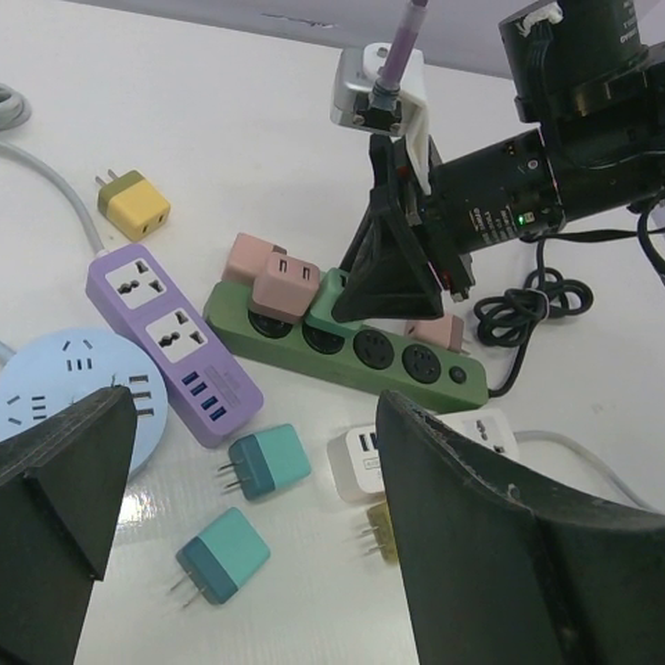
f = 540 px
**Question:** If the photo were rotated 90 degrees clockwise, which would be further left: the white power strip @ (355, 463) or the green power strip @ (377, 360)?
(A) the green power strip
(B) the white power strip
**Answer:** B

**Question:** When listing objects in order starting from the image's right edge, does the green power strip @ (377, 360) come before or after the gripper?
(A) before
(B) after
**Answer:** A

